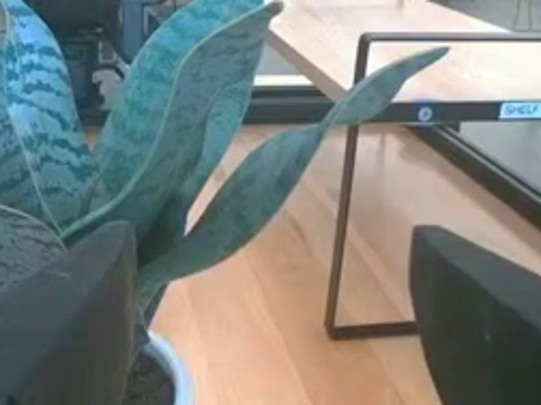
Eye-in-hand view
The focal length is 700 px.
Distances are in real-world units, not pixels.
**Question:** For the log: distance between the point at x=490, y=73 and the point at x=503, y=56? Use a full sentence.
**Answer:** distance from the point at x=490, y=73 to the point at x=503, y=56 is roughly 47 millimeters

**Question:** For the log: distance between the point at x=346, y=245 and the point at x=344, y=350? Use a full sentence.
**Answer:** distance from the point at x=346, y=245 to the point at x=344, y=350 is roughly 124 millimeters

**Question:** For the log: distance between the point at x=451, y=142 and the point at x=275, y=95? Use a full sentence.
**Answer:** distance from the point at x=451, y=142 to the point at x=275, y=95 is roughly 236 millimeters

**Question:** Quick one: the point at x=490, y=73 or the point at x=451, y=142, which is farther out from the camera? Use a full sentence.
**Answer:** Seen from the camera, of the point at x=451, y=142 and the point at x=490, y=73 the further one is the point at x=451, y=142.

**Question:** how about the point at x=117, y=333, is it farther than 200 millimeters from the camera
**Answer:** no

**Question:** The point at x=346, y=245 further away than the point at x=344, y=350?
**Answer:** yes

**Question:** From the camera's point of view, is the point at x=275, y=95 or the point at x=503, y=56 farther away? Use a full sentence.
**Answer:** Ranking the point at x=503, y=56 and the point at x=275, y=95 by depth, the farther comes out as the point at x=275, y=95.

